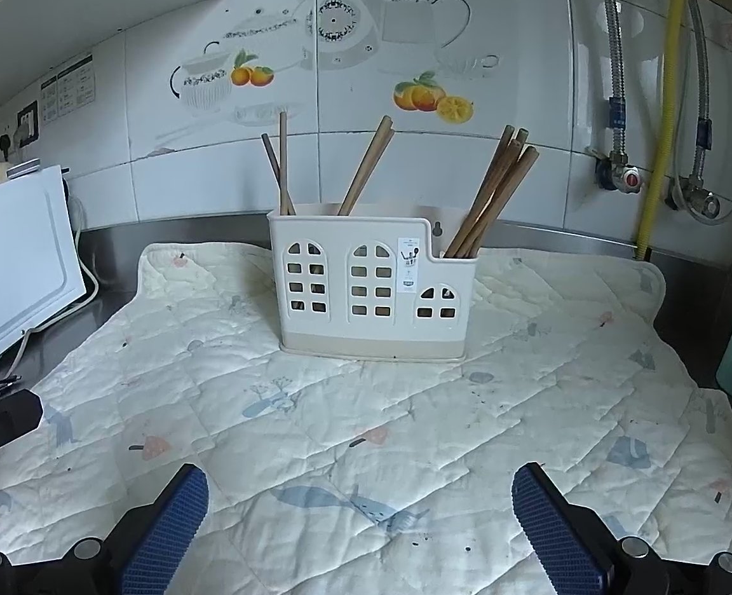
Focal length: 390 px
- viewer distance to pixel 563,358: 15.1 inches.
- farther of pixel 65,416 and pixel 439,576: Pixel 65,416.
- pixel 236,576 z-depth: 6.7 inches.
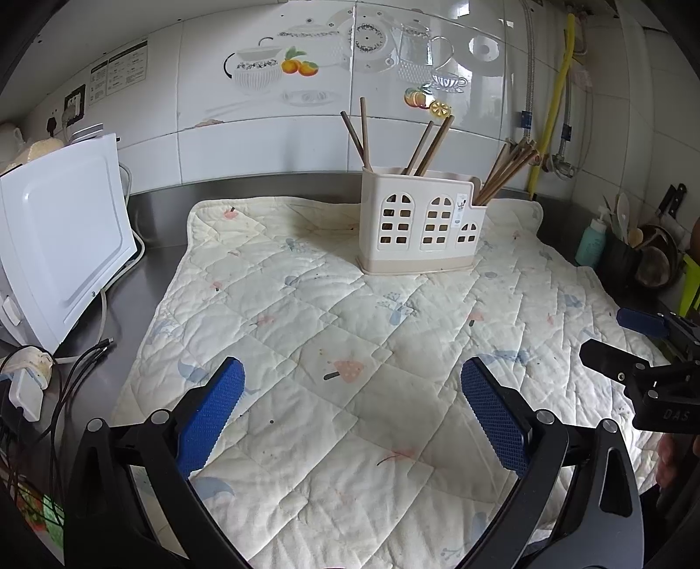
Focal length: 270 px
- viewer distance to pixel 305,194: 18.3 inches.
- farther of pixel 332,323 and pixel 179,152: Pixel 179,152.
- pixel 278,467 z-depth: 6.1 inches.
